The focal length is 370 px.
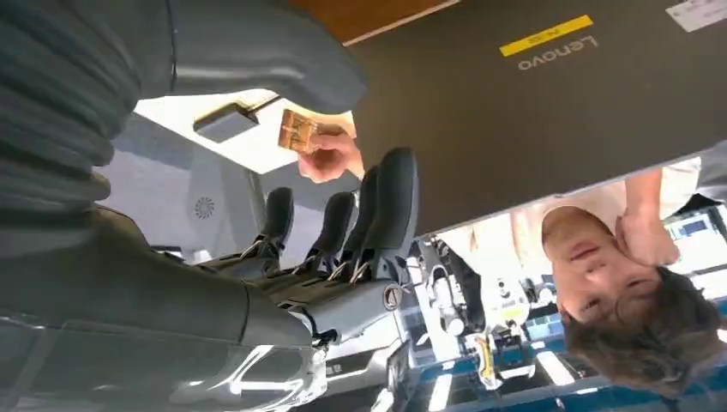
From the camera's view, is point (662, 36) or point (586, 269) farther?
point (586, 269)

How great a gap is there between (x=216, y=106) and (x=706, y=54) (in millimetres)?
477

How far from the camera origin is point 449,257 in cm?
211.7

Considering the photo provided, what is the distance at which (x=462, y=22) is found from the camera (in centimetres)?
36.2

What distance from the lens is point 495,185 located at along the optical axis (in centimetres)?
27.8

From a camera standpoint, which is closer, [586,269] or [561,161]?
[561,161]

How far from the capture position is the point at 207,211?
1510mm

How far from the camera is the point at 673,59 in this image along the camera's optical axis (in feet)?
0.898

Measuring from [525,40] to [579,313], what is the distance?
1.503 feet

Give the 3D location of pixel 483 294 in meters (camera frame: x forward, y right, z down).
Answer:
(2.002, 0.643, 0.465)

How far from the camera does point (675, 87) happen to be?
264mm

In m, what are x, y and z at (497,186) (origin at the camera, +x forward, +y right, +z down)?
(0.276, 0.100, -0.016)

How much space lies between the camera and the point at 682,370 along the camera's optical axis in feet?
1.693

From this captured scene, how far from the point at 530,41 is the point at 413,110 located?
0.388 ft

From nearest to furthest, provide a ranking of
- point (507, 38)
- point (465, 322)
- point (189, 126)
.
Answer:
point (507, 38) < point (189, 126) < point (465, 322)

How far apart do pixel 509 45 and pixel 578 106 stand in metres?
0.089

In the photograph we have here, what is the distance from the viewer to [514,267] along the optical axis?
83.6 centimetres

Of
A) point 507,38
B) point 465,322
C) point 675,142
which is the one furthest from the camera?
point 465,322

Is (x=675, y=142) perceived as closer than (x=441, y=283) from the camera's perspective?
Yes

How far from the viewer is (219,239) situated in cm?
149.4

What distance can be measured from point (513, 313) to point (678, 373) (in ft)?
5.076

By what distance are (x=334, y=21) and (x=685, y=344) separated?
62.6 cm

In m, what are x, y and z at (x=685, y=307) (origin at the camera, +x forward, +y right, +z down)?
(0.521, 0.456, 0.140)
